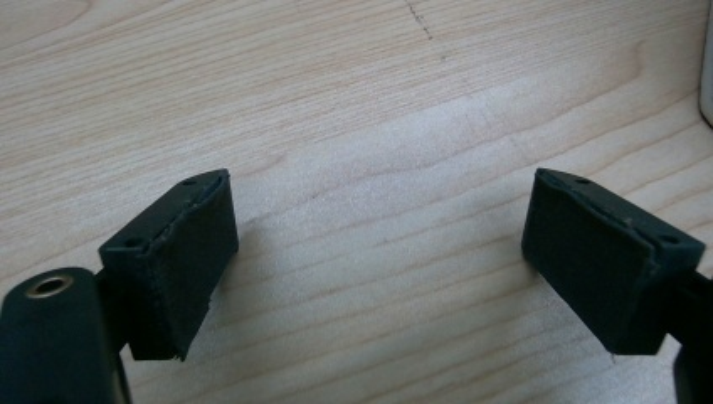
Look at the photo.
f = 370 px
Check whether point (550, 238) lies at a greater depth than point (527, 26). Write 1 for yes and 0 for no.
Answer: 0
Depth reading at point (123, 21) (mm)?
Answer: 139
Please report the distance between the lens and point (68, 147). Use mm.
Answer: 117
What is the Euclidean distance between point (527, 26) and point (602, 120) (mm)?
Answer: 47
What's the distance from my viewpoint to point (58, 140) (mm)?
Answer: 118
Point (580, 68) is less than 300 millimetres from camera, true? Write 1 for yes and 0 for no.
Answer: 1
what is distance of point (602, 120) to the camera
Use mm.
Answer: 124
